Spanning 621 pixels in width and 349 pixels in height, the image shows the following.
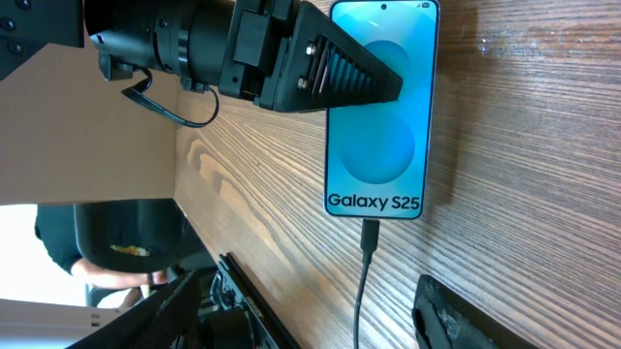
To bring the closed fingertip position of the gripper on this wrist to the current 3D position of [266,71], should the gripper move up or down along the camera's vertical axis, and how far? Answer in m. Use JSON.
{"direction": "up", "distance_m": 0.094}

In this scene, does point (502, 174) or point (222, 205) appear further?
point (222, 205)

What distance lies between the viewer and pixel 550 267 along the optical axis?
174mm

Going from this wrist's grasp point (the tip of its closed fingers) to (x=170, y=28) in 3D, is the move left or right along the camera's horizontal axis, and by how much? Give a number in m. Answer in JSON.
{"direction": "left", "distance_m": 0.083}

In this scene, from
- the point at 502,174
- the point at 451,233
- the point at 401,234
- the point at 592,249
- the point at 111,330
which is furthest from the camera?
the point at 401,234

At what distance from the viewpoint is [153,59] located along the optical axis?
20.3cm

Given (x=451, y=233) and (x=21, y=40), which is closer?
(x=21, y=40)

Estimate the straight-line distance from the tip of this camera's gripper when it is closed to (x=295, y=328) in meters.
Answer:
0.34

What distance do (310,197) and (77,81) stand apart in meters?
0.65

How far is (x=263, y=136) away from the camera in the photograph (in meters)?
0.43

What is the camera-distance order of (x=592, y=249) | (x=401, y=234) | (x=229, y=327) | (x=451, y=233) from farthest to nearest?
1. (x=229, y=327)
2. (x=401, y=234)
3. (x=451, y=233)
4. (x=592, y=249)

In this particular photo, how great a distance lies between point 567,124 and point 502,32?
0.07 meters

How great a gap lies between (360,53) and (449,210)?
4.89 inches

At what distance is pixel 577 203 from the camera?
0.536 ft

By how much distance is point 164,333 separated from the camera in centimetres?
7.3

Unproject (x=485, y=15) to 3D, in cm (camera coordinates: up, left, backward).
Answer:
(9.9, -11.2, -19.6)

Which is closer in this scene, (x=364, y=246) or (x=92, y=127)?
(x=364, y=246)

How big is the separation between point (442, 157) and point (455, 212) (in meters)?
0.04

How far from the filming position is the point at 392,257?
0.26 meters

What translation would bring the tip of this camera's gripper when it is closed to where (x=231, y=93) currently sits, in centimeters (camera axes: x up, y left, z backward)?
(7.8, 4.1, -7.7)

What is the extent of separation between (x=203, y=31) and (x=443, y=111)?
0.550 ft

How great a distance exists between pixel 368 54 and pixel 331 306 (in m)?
0.26

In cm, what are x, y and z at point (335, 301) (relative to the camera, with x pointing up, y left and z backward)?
(-13.4, -2.9, -32.8)

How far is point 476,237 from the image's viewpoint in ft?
0.68

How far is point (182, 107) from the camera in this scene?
75.7 centimetres

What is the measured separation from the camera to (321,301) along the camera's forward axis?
34.6cm

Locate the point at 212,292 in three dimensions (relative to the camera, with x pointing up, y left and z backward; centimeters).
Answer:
(-20.0, 15.9, -52.7)
